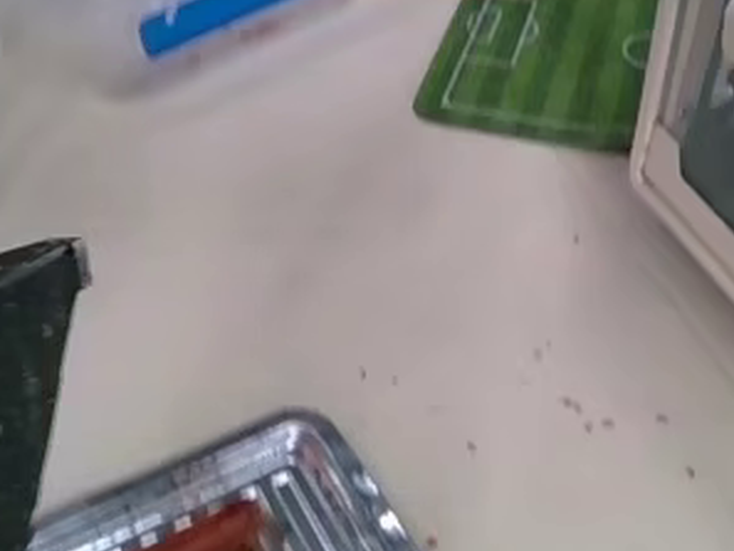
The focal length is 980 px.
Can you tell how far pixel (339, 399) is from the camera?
That's 38.0 cm.
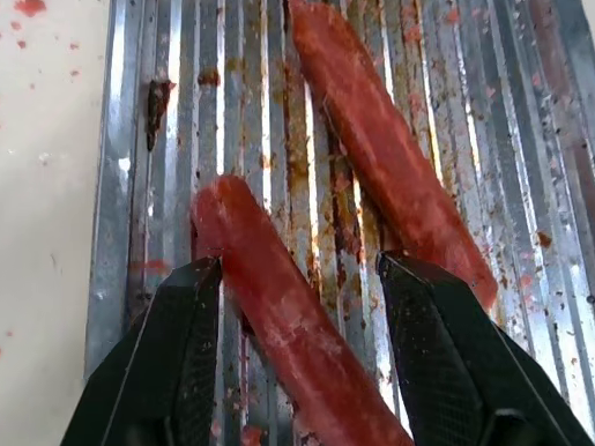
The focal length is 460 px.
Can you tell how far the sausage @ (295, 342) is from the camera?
That's 10.8 cm.
